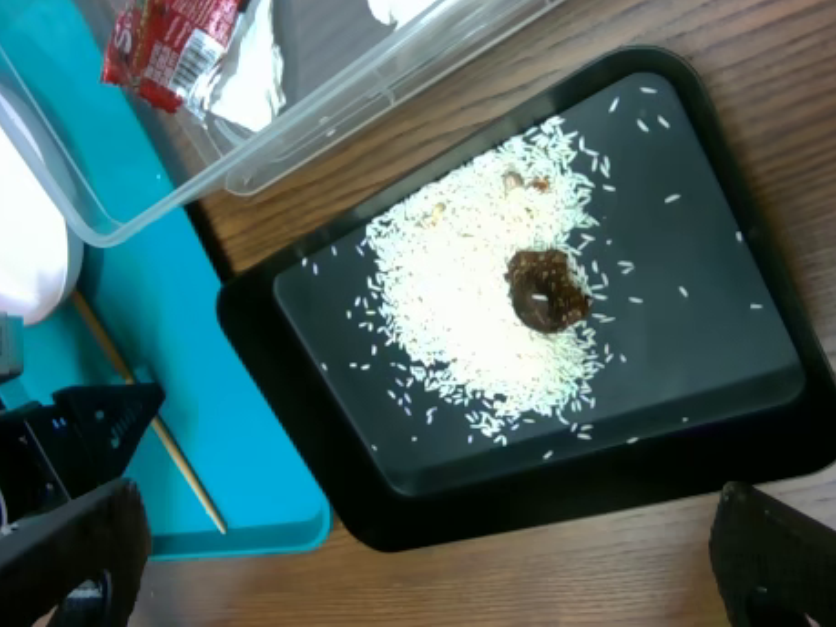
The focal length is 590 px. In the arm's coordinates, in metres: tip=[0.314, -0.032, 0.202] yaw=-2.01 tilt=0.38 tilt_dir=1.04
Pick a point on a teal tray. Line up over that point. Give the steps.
Teal tray: pixel (150, 287)
Spot straight below the gripper: (593, 211)
Error right in the picture ≈ -0.291 m
Error up in the picture ≈ -0.083 m
Picture right, in the arm's axes = (cos(yaw), sin(yaw)) = (cos(-2.01), sin(-2.01)) = (-0.425, -0.905)
Picture up, in the arm's axes = (-sin(yaw), cos(yaw)) = (0.905, -0.425)
Move = error right × picture right + error up × picture up = -0.291 × (-0.425, -0.905) + (-0.083) × (0.905, -0.425) = (0.049, 0.299) m
Target = tip + move = (0.314, -0.032) + (0.049, 0.299) = (0.363, 0.267) m
Distance to move = √(0.049² + 0.299²) = 0.303 m
Lined up already (within 0.02 m)? 0.303 ≥ 0.02, so no
